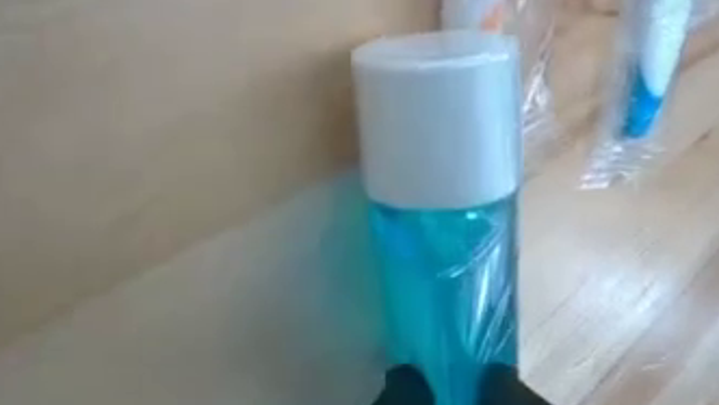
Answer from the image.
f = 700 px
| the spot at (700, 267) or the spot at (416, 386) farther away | The spot at (700, 267). |
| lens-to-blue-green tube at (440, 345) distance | 0.106 m. |
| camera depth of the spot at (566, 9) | 0.147 m. |
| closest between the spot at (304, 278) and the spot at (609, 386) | The spot at (304, 278). |
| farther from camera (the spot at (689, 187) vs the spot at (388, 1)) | The spot at (689, 187). |
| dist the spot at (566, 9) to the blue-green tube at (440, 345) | 0.080 m. |
